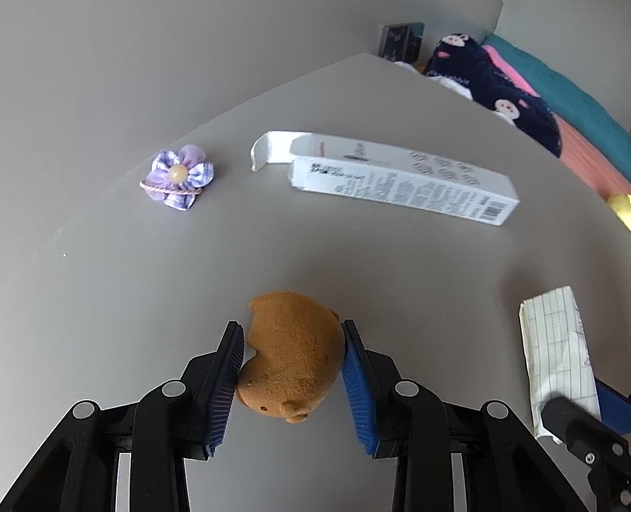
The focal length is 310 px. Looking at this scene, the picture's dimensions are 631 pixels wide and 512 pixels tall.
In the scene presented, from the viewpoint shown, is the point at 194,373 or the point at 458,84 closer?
the point at 194,373

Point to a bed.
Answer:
[609, 155]

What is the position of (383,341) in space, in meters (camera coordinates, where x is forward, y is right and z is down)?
(0.133, 0.031, 0.038)

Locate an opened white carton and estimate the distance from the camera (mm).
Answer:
(400, 182), 163 mm

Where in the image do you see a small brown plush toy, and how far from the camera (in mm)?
[291, 361], 89 mm

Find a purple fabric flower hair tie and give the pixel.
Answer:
[177, 179]

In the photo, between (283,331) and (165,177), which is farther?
(165,177)

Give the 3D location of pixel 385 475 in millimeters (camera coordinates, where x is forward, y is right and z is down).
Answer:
(100, 31, 89)

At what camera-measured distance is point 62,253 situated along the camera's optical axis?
0.130 meters

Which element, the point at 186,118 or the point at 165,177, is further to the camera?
the point at 186,118

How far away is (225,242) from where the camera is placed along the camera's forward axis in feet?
0.489

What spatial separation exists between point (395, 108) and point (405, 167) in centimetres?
12.7

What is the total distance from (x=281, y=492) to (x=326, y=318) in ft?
0.239

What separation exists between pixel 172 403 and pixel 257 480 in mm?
59

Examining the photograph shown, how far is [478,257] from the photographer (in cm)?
16.7

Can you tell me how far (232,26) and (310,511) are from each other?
10.90 inches

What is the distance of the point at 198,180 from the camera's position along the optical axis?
0.157 meters

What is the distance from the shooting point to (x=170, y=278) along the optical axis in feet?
0.440

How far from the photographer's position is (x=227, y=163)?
180mm

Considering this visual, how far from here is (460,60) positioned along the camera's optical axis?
1.353ft

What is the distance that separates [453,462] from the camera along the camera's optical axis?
101 mm
